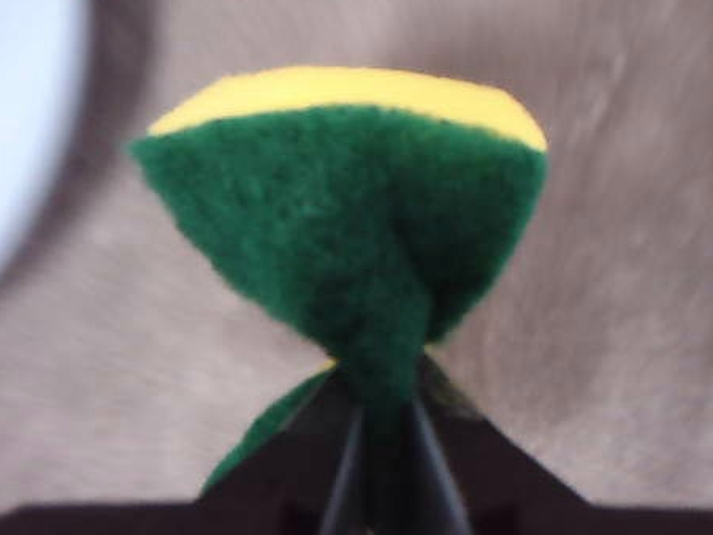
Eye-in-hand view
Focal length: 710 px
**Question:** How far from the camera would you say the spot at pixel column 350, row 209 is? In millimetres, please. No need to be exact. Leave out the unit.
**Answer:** 108

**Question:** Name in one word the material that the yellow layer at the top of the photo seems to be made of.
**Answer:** Foam

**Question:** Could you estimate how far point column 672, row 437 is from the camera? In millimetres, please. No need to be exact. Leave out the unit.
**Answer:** 184

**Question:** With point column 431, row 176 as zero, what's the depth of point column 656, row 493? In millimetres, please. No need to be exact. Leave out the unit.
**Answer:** 75

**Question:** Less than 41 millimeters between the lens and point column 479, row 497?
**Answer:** Nope

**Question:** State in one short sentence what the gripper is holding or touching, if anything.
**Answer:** The gripper is pinching a green and yellow sponge.

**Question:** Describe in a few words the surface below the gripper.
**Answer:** A blurry, brownish-grey surface

